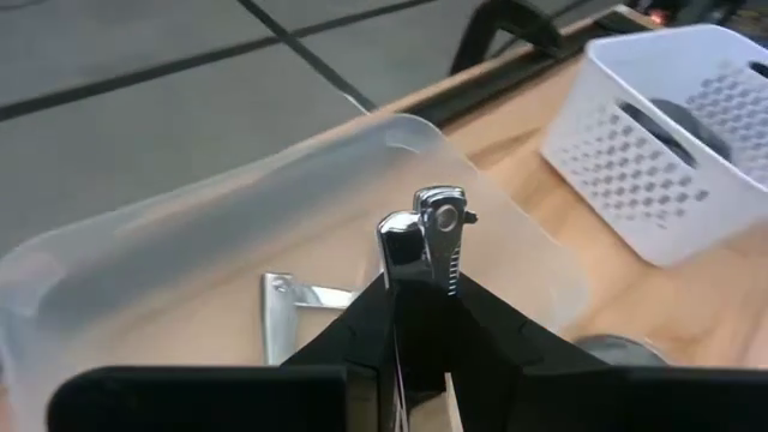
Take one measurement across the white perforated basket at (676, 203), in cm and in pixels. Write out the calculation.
Real size ≈ 17.0 cm
Opposite edges: (655, 31), (655, 263)
Apparent size = 263 - 31 = 232 px
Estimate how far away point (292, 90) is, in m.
1.617
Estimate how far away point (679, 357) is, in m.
0.223
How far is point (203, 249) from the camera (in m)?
0.203
